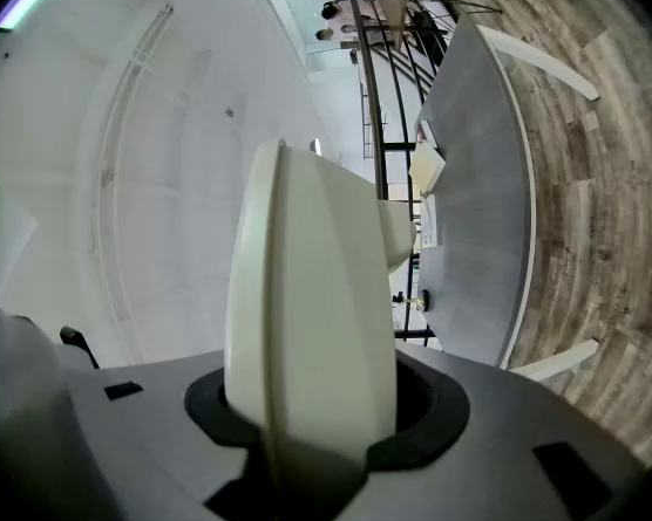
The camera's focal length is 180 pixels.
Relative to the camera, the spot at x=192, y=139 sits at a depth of 214 centimetres.
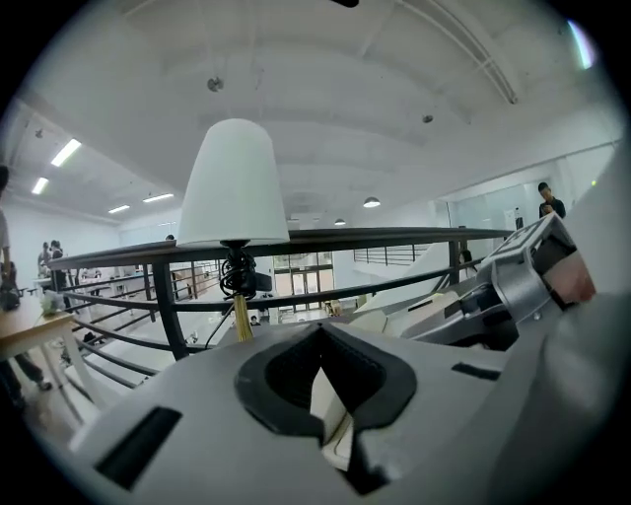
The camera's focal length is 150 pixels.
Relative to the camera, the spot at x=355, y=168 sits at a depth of 449 centimetres.
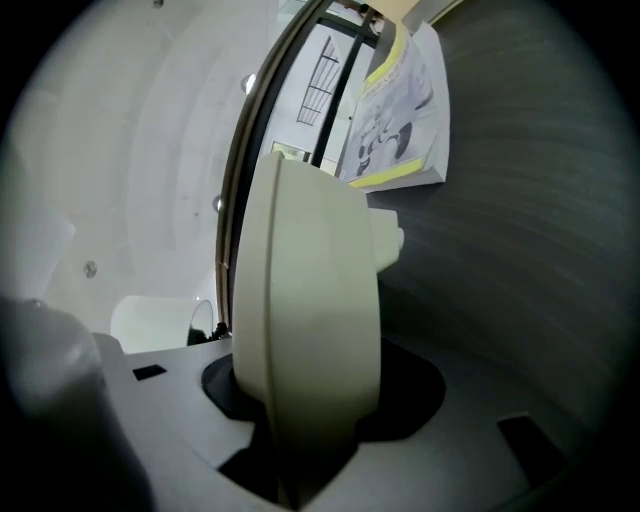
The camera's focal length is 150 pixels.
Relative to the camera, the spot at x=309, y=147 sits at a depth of 641 centimetres.
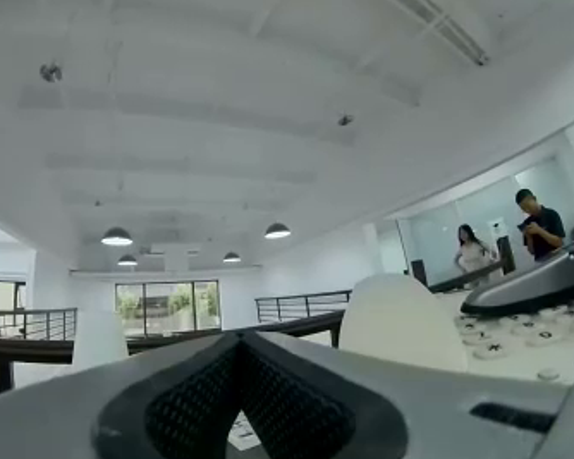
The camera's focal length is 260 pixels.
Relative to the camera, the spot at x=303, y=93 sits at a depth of 343 centimetres.
